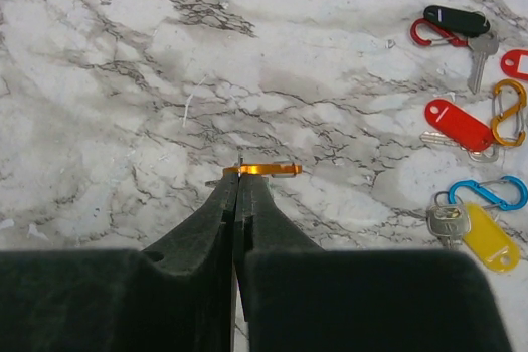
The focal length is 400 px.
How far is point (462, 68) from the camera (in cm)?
29.0
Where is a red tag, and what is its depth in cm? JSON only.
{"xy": [444, 115], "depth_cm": 27.7}
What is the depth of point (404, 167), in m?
0.271
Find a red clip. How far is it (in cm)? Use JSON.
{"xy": [449, 38], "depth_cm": 28.9}
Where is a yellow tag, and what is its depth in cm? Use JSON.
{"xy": [495, 249], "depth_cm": 24.7}
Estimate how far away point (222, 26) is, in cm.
30.8
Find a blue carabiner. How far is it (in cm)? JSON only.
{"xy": [477, 187], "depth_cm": 26.0}
